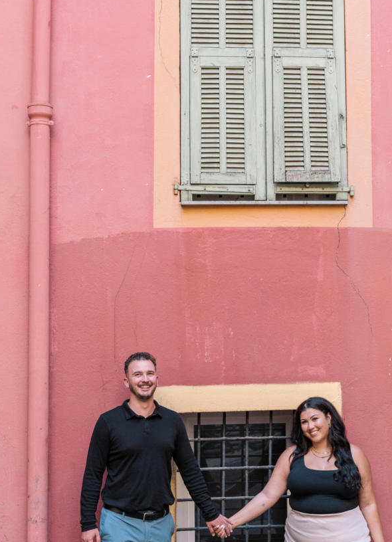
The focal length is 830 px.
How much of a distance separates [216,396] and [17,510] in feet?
4.38

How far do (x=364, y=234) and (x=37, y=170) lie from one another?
2035 mm

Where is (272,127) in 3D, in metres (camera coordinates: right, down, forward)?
(0.48, -0.91, 5.21)

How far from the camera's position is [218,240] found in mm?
5125

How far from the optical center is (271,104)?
5225 millimetres

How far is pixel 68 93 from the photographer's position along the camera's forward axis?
5165 mm

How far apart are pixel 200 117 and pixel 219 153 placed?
252 mm

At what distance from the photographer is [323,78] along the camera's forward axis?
5237 millimetres

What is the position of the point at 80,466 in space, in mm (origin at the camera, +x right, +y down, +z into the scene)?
(-682, 1155, 4984)

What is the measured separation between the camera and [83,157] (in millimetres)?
5144

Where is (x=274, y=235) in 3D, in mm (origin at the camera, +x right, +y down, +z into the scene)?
(484, -221, 5139)

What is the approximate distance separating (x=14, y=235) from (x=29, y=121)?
697 mm

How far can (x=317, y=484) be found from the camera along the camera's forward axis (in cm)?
465

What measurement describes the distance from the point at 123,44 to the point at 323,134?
4.51 ft

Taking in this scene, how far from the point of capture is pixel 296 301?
512 centimetres

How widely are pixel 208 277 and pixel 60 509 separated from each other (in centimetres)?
162

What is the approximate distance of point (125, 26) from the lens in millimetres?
5221

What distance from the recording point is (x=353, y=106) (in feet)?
17.2
